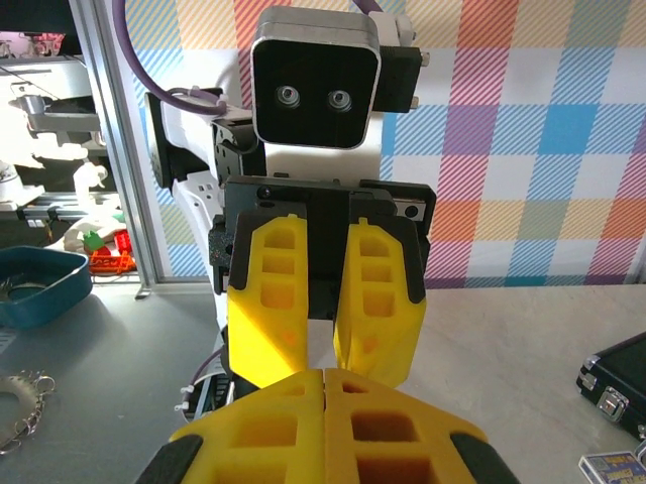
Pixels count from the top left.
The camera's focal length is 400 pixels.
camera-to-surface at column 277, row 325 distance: 0.115 m
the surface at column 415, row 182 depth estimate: 0.730 m
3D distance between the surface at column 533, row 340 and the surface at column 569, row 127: 0.378 m
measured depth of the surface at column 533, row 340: 0.640 m
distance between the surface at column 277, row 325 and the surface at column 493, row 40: 0.680 m
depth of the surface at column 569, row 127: 0.693 m
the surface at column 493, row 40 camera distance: 0.624 m
